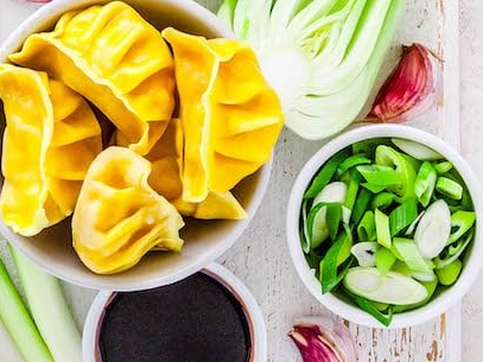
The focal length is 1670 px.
Measured from the camera, the white ceramic bowl @ x=58, y=236 is 0.648 m away.
Looking through the camera, the white bowl of dumpling @ x=124, y=138 is about 0.632 m away.
The white bowl of sliced scallion @ x=388, y=226 and the spot at pixel x=230, y=103 differ in depth, and the closer of them is the spot at pixel x=230, y=103.
The camera sees the spot at pixel x=367, y=215 at a depth of 0.743 m.
The spot at pixel x=14, y=69 has a depth from the camera of 0.624 m.
The range from the camera to the spot at pixel x=143, y=128 is 0.615 m.
